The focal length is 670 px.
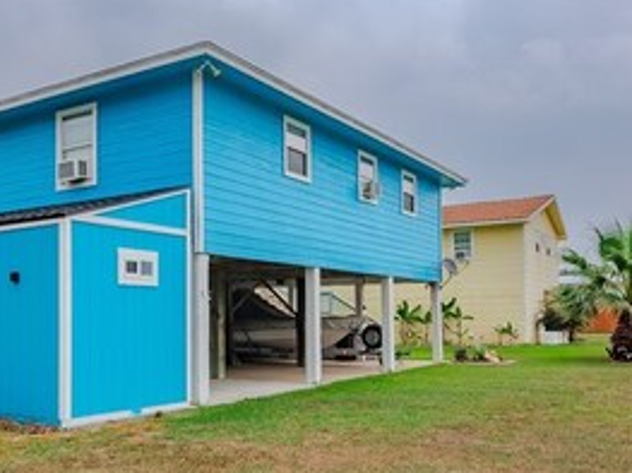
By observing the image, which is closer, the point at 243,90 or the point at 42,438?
the point at 42,438

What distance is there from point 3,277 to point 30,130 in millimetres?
4942

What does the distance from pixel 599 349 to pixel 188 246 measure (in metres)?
18.9

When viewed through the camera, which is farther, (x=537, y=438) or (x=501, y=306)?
(x=501, y=306)

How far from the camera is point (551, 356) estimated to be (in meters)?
21.2

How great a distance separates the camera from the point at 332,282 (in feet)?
62.6

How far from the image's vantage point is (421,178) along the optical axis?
1965cm

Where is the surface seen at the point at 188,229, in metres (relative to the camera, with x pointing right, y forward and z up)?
(-2.05, 10.40, 0.10)

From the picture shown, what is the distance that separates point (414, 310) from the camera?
82.3 feet

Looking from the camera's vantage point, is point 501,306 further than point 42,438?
Yes

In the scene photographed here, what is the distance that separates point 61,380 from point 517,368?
39.3 ft

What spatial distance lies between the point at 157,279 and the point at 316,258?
4594 millimetres

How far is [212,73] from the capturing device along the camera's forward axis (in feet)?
35.3

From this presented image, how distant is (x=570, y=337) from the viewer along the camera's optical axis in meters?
29.6

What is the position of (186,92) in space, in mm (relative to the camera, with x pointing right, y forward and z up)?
(-2125, 10707, 2273)

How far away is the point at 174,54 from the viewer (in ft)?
33.8

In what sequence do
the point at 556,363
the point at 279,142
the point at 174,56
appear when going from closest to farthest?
the point at 174,56 → the point at 279,142 → the point at 556,363

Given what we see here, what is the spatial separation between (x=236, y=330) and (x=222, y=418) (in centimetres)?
951

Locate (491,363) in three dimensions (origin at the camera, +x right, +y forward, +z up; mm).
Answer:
(4496, 18295, -3429)

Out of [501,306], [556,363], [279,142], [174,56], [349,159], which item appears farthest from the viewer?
[501,306]

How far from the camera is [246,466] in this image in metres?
5.89

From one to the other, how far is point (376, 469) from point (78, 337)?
433cm

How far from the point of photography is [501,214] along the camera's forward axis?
29393mm
